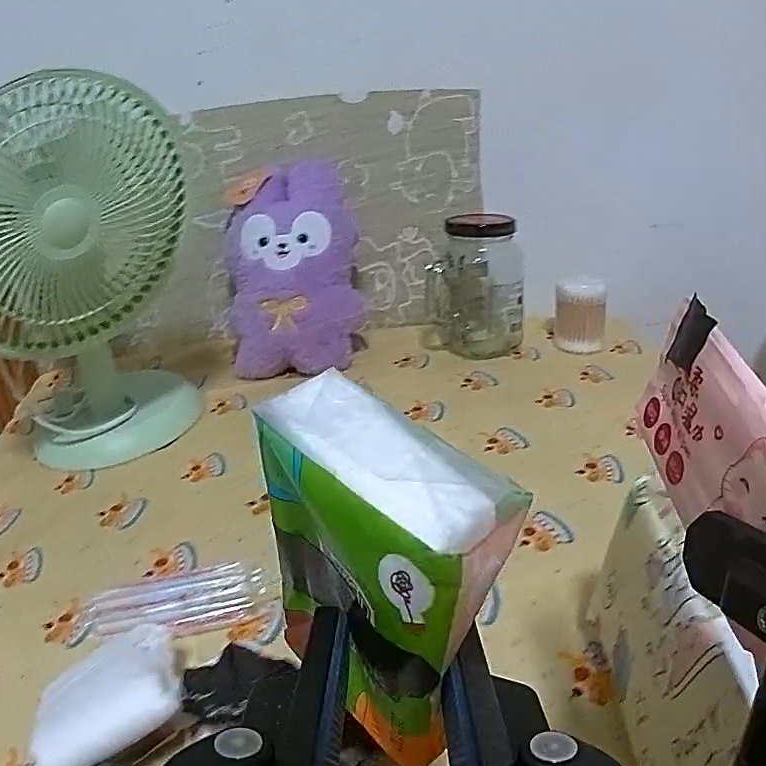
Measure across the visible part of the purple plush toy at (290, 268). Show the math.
Real size ≈ 12.0 cm
Opposite edges: (232, 274), (351, 263)
Size in pixels = √((351 - 232)² + (274 - 263)²) = 120 px
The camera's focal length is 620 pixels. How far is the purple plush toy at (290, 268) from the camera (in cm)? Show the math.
Distance from the camera = focal length · real size / size in pixels = 620 · 12.0 / 120 = 62.0 cm
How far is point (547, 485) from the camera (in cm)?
42.3
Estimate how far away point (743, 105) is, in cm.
60.7
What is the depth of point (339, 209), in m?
0.586
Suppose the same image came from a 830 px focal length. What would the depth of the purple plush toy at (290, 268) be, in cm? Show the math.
Distance from the camera = focal length · real size / size in pixels = 830 · 12.0 / 120 = 83.0 cm
